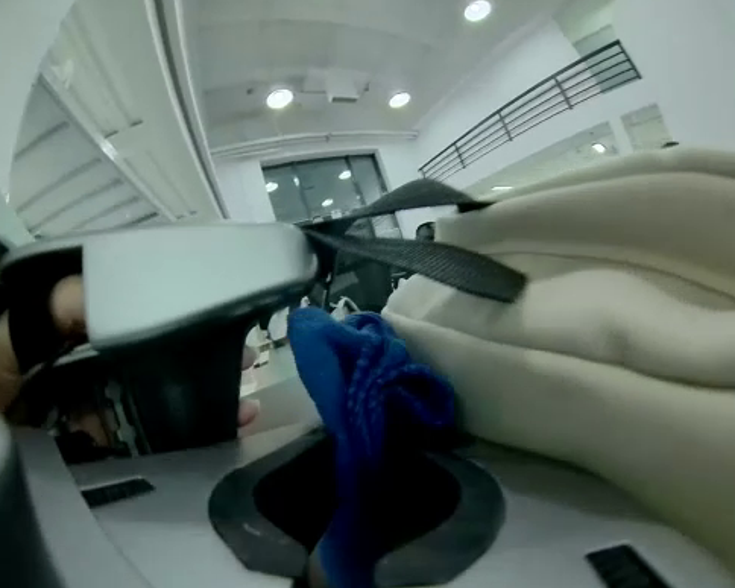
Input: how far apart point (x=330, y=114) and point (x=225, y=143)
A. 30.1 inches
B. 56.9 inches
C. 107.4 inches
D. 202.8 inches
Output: C
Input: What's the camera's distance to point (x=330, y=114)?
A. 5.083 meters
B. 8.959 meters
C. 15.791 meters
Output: A
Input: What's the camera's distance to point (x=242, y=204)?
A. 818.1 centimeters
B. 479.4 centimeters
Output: B
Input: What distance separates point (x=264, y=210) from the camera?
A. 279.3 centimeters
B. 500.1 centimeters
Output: B
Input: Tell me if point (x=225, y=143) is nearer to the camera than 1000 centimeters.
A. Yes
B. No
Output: A
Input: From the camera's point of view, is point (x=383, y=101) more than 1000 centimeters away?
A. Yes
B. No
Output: B
